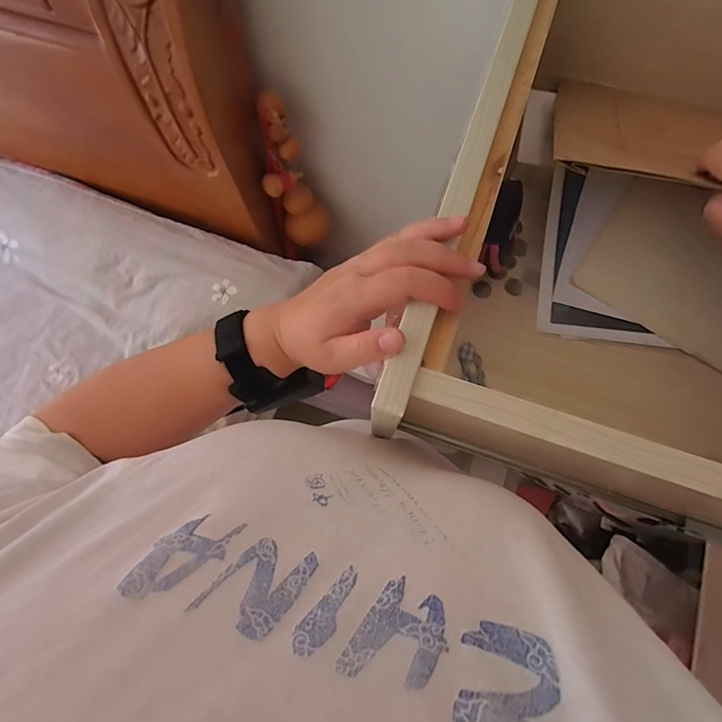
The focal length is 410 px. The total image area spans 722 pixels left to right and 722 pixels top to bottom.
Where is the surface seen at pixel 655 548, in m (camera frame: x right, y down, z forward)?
(0.495, 0.315, 0.695)

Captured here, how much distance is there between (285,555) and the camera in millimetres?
196

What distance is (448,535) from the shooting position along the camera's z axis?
0.698ft

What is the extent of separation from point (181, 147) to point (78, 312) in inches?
17.77

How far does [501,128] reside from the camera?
0.302 meters

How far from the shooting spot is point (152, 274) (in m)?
0.827

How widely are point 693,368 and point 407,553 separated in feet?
1.158

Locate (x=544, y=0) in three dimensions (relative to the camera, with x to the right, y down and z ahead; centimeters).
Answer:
(14.7, -28.8, 33.0)

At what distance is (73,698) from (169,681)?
1.17 inches

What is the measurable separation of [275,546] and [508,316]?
308mm

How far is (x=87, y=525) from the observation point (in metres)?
0.205

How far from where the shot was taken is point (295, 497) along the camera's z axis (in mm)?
227

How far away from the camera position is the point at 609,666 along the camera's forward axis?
159 mm

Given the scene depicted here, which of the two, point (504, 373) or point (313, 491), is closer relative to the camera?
point (313, 491)

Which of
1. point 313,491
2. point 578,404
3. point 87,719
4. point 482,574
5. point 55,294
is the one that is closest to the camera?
point 87,719

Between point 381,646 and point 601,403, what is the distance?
314mm

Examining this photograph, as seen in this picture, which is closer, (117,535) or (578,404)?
(117,535)

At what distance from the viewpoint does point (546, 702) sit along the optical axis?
6.01 inches

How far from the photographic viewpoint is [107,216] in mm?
832

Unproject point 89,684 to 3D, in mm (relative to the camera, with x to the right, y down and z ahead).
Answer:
(-93, 111, 142)

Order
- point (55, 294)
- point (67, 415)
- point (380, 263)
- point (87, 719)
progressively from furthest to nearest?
point (55, 294) → point (67, 415) → point (380, 263) → point (87, 719)

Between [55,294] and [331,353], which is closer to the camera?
[331,353]

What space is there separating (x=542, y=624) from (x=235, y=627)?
0.127m
